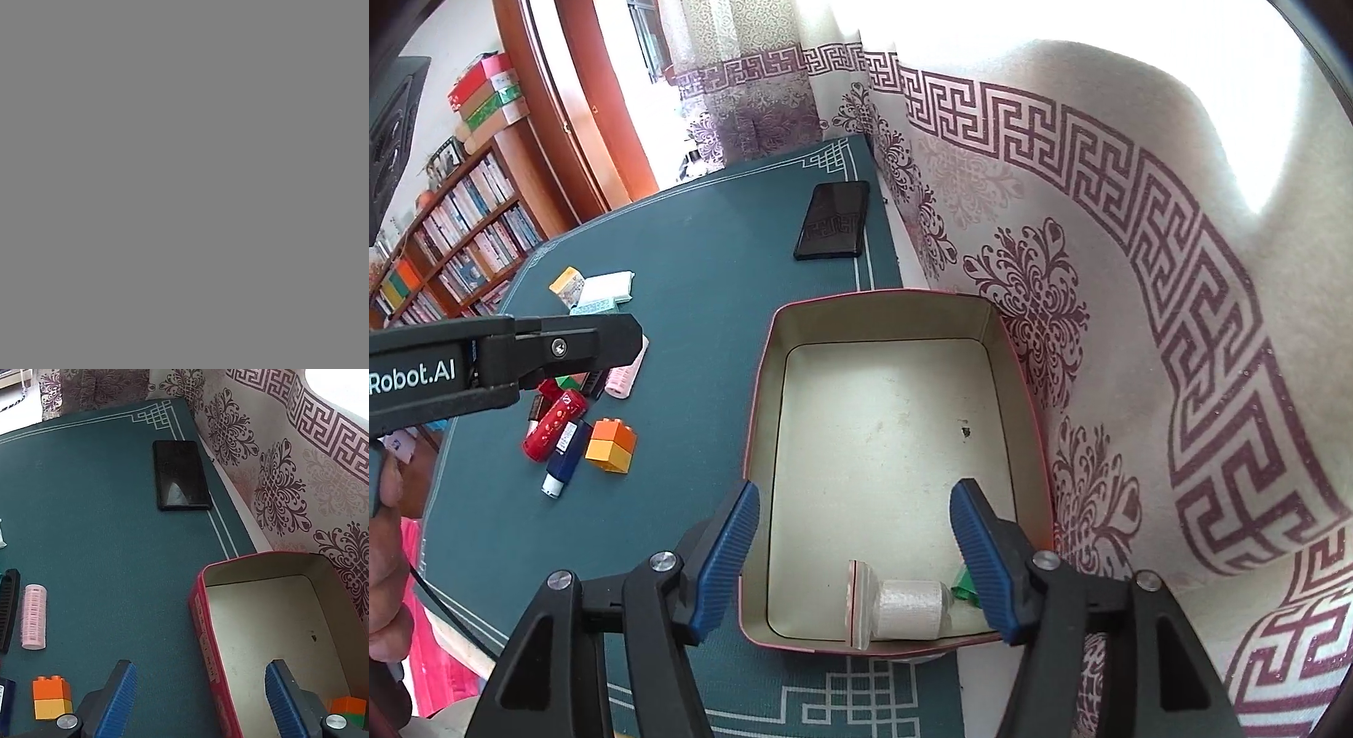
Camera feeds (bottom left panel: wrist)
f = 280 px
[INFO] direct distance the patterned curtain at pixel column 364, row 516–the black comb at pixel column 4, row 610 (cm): 40.7
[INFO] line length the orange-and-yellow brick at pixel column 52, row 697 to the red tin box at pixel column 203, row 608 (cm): 16.9
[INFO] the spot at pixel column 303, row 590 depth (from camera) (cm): 34.9
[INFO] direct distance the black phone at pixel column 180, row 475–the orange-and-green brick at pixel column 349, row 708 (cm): 39.1
